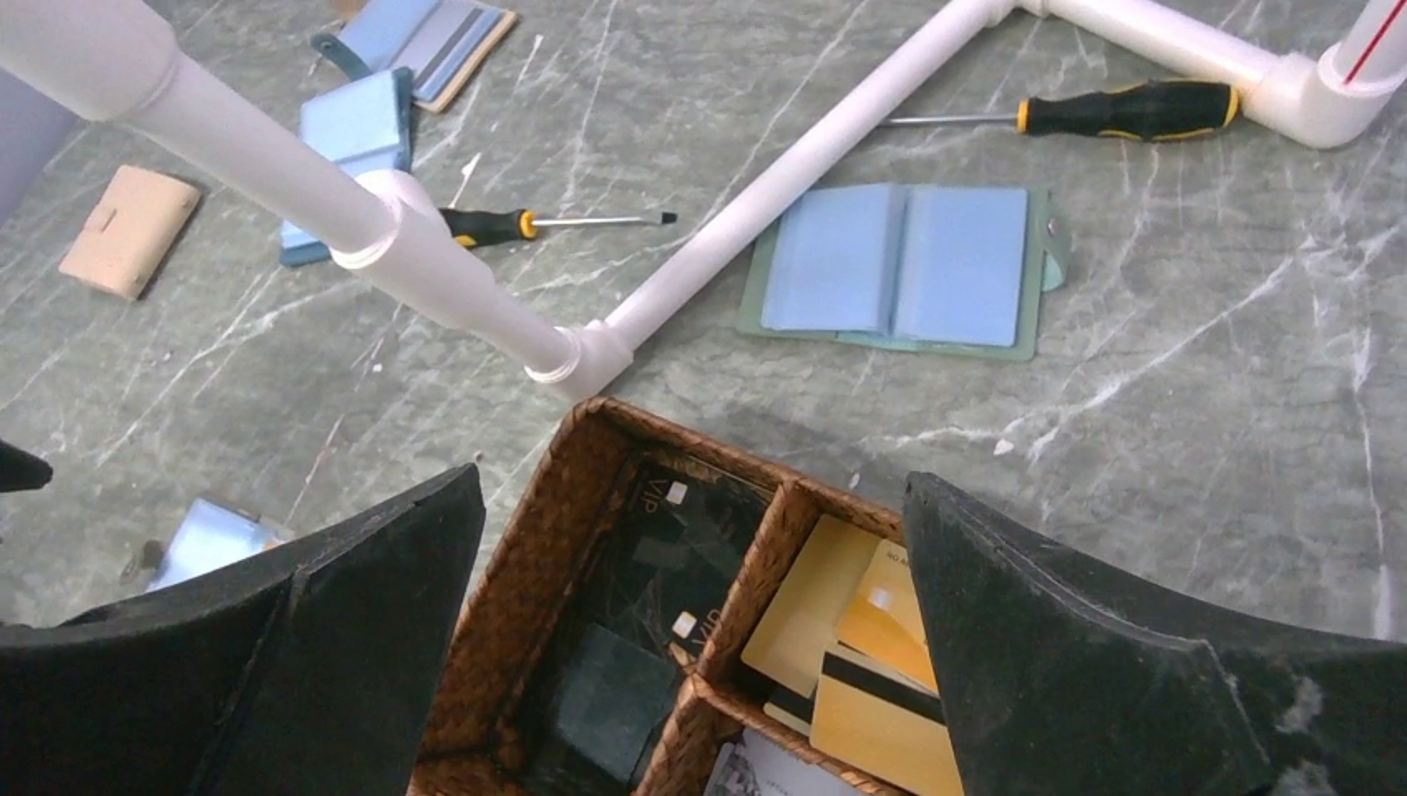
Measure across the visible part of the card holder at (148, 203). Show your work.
Real span ≈ 10.6 cm
Opposite edges: (94, 287), (164, 176)
Span in the image = sqrt((164 - 94)^2 + (287 - 176)^2) = 131 px
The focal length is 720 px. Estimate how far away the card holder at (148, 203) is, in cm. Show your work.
Depth = focal length * real span / span in the image = 720 * 10.6 / 131 = 58.3 cm
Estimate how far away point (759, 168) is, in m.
0.457
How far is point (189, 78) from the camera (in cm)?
19.2
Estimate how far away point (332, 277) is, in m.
0.531
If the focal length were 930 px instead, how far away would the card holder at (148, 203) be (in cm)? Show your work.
Depth = focal length * real span / span in the image = 930 * 10.6 / 131 = 75.3 cm
